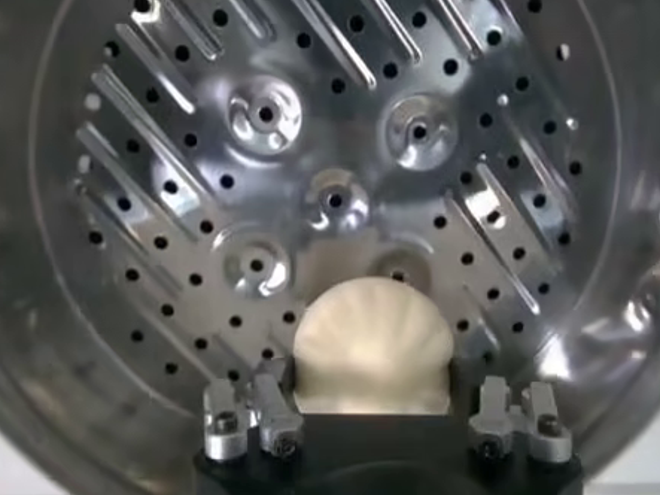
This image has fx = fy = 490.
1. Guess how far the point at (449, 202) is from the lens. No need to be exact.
Around 24 centimeters.
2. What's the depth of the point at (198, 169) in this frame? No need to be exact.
Around 24 centimeters.
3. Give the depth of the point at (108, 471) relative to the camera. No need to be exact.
Around 21 centimeters.
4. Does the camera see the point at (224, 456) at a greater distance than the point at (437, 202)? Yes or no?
No.
